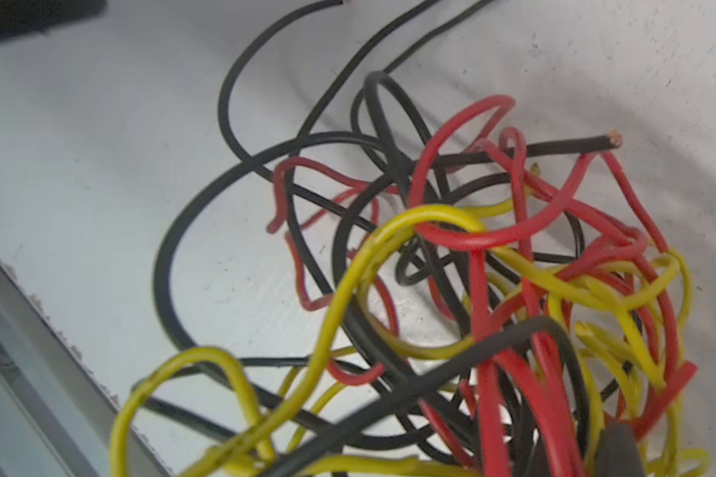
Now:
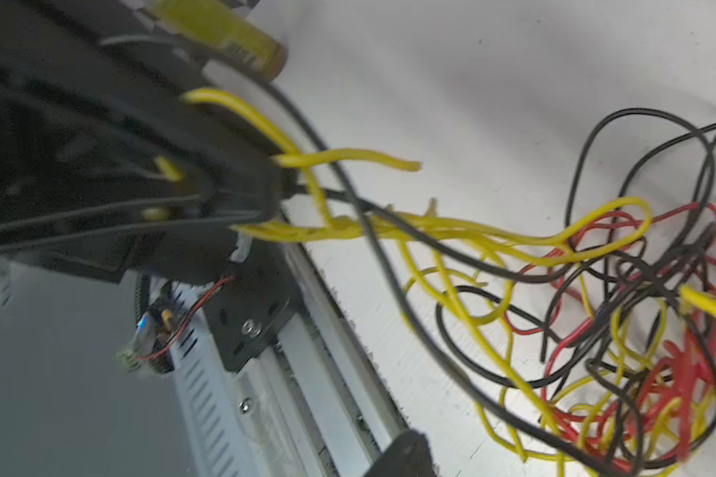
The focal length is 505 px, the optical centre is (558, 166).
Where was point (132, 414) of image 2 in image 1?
out of view
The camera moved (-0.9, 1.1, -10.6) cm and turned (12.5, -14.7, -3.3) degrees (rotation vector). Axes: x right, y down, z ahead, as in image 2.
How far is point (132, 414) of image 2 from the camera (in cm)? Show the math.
Same point in image 1: out of view, so can't triangulate
Estimated depth ≈ 39.8 cm
